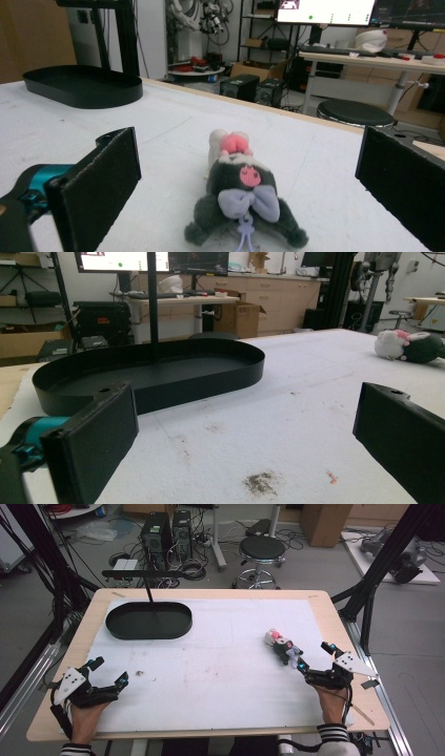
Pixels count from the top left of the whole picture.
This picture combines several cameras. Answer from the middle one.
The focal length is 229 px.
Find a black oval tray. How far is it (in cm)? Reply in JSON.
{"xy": [151, 375], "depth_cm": 33.1}
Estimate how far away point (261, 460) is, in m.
0.183
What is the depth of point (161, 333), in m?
1.920
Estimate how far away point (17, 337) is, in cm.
189.9
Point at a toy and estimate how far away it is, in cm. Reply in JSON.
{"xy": [412, 346], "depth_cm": 42.4}
